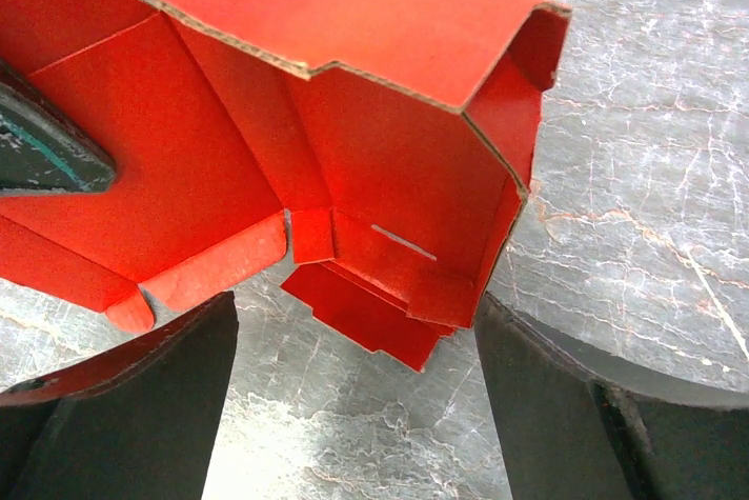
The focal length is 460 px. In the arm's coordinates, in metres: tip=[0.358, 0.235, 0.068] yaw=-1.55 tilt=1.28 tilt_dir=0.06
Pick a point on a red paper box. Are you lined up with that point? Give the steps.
Red paper box: at (295, 137)
Going straight down, the gripper lands at: (368, 334)
Error right in the image: about -0.022 m
Error up in the image: about 0.060 m
Image right, in the arm's axes = (cos(yaw), sin(yaw)) = (cos(-1.55), sin(-1.55)) = (0.021, -1.000)
Image up, in the arm's axes = (-sin(yaw), cos(yaw)) = (1.000, 0.021)
Move = error right * image right + error up * image up = -0.022 * (0.021, -1.000) + 0.060 * (1.000, 0.021) = (0.060, 0.023) m
Goal = tip + move = (0.358, 0.235) + (0.060, 0.023) = (0.418, 0.258) m
Length of the move = sqrt(0.060^2 + 0.023^2) = 0.064 m
Lined up (within 0.02 m)? 0.064 >= 0.02, so no
